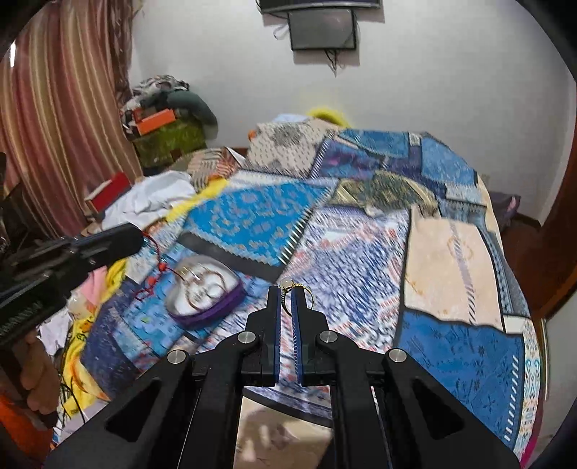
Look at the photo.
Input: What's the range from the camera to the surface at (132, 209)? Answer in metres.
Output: Maybe 0.724 m.
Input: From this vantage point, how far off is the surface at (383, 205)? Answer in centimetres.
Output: Somewhere near 41.9 cm.
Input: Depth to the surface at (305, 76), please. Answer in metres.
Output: The depth is 1.163 m.
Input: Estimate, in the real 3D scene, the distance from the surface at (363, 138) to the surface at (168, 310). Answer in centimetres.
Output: approx 76.6 cm
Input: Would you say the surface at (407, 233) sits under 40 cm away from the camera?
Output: yes
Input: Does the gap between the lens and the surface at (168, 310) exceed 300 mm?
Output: no
